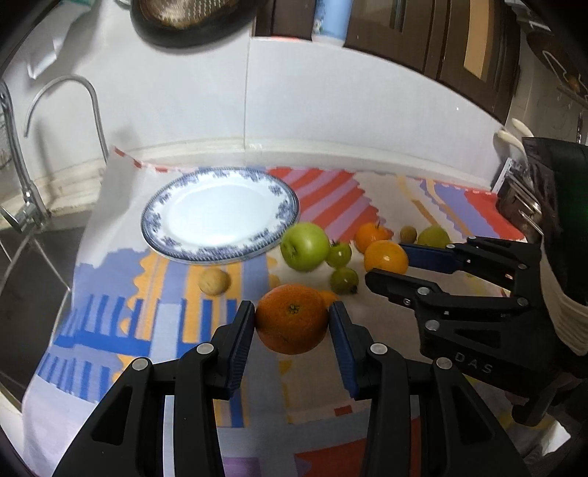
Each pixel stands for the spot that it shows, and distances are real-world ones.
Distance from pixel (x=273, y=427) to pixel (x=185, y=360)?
Best guess: 11.3 cm.

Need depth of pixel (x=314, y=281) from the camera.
Roughly 23.1 cm.

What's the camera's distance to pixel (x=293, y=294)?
Somewhere near 11.8 cm.

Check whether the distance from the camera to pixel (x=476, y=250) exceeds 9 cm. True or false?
true

